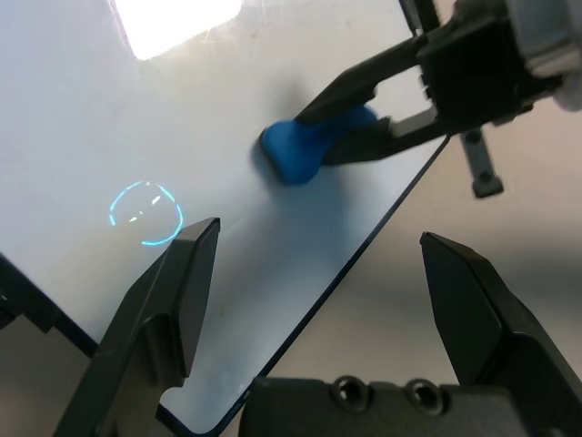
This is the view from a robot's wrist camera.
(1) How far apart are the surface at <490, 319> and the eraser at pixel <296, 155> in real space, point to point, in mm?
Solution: ~152mm
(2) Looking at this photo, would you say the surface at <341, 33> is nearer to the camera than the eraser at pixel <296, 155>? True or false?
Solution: false
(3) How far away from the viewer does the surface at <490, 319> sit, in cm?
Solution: ~8.4cm
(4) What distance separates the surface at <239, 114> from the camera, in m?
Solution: ~0.206m
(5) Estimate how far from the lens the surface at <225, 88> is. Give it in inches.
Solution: ~7.8in
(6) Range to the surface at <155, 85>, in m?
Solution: ~0.173m
